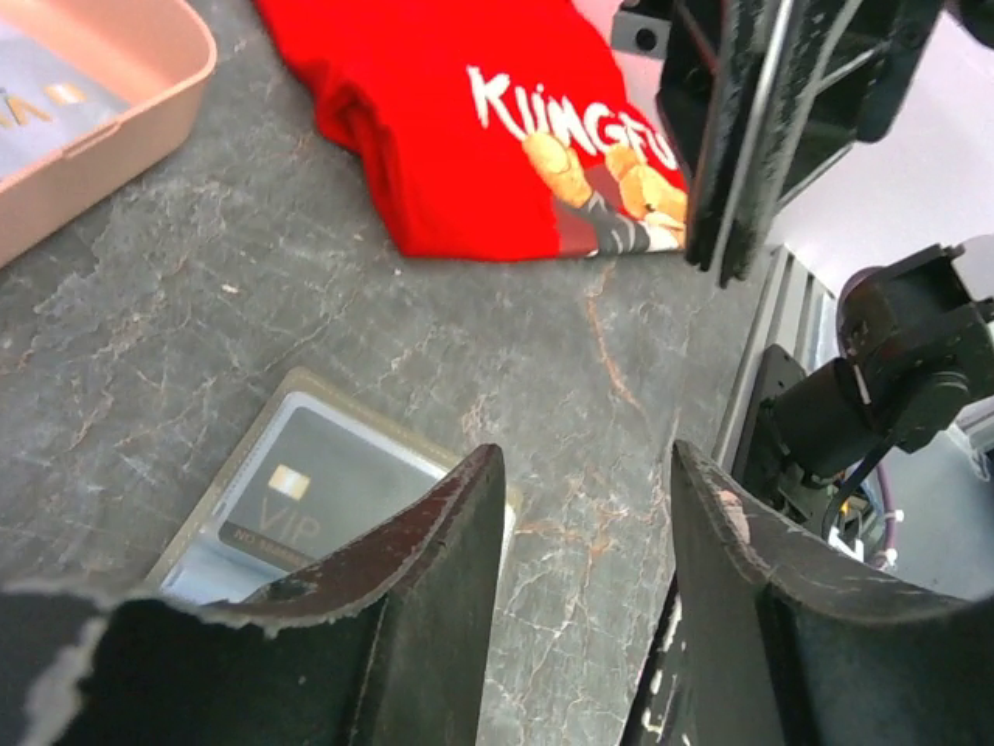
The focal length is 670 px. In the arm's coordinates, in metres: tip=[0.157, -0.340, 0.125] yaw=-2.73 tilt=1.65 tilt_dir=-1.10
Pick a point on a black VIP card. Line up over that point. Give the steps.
Black VIP card: at (325, 485)
Where the gripper would land: (372, 643)
Offset right in the image ~ -0.033 m
Offset up in the image ~ 0.039 m
Image right, in the arm's axes = (cos(yaw), sin(yaw)) = (cos(-2.73), sin(-2.73)) = (-0.916, -0.400)
Image up, in the arm's axes = (-sin(yaw), cos(yaw)) = (0.400, -0.916)
Move = offset right * image right + offset up * image up = -0.033 * (-0.916, -0.400) + 0.039 * (0.400, -0.916) = (0.046, -0.023) m
New position = tip + move = (0.157, -0.340) + (0.046, -0.023) = (0.203, -0.363) m
Distance to move = sqrt(0.046**2 + (-0.023)**2) = 0.051 m
Lined up before moving (within 0.02 m)? 0.051 >= 0.02, so no
